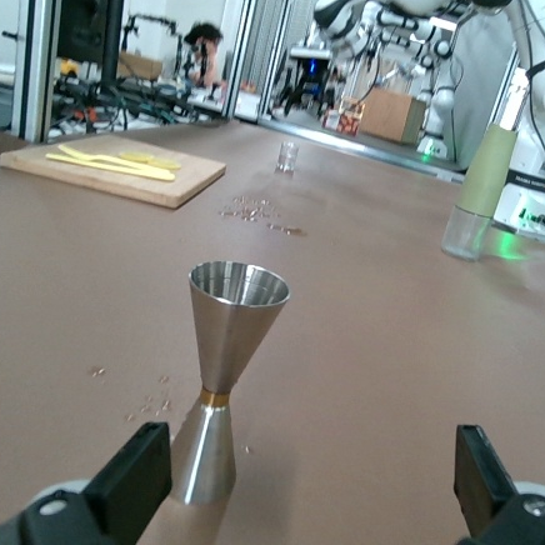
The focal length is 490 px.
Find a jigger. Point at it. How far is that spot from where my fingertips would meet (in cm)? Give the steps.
Where the fingertips would meet: pixel (314, 433), depth ≈ 16.4 cm
Jigger: pixel (225, 339), depth ≈ 21.7 cm
Forward = object depth - fingertip depth = 21.7 - 16.4 = 5.3 cm
Right of the fingertips ≈ -4.3 cm
Down from the fingertips ≈ -2.2 cm
Straight-line distance = √(forward² + right² + down²) = √(5.3² + (-4.3)² + (-2.2)²) = 7.2 cm
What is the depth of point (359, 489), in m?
0.28
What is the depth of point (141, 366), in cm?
33.3
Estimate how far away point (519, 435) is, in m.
0.38
